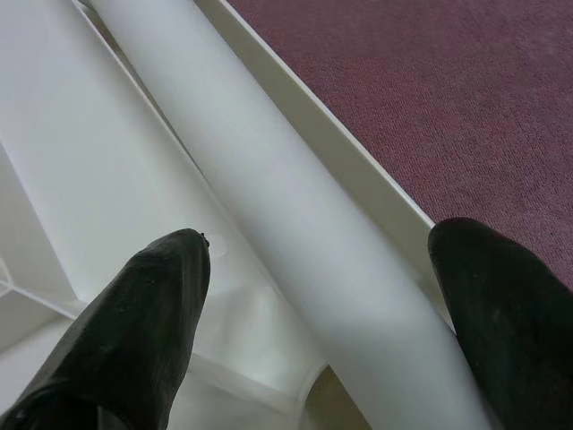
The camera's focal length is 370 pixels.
how about the spot at pixel x=452, y=340, is it farther than 10 cm from the camera
(yes/no)

no

distance from camera to the spot at pixel x=256, y=197? Answer in a sentence.

The spot at pixel x=256, y=197 sits about 11.6 cm away.

Report the depth value at the spot at pixel x=221, y=47. Tell me briefly.

14.5 cm.

Which has the larger distance to the camera, the spot at pixel x=129, y=288 or the spot at pixel x=189, y=51? Answer in a sentence.

That's the spot at pixel x=189, y=51.

